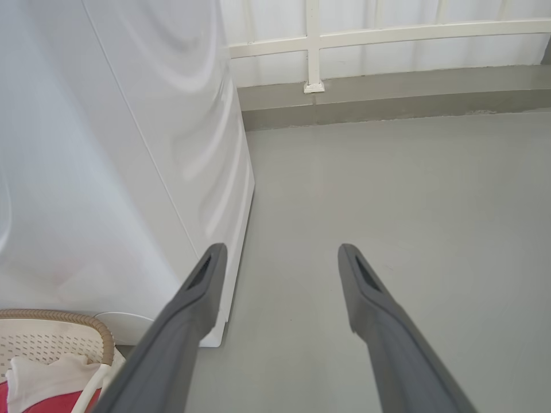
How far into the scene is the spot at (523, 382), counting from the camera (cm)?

33.6 cm

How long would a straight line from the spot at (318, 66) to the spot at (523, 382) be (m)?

1.000 m

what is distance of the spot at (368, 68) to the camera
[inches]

42.7 in

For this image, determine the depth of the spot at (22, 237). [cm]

26.5 cm

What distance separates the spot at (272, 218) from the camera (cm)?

64.9 cm

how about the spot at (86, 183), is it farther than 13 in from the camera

no

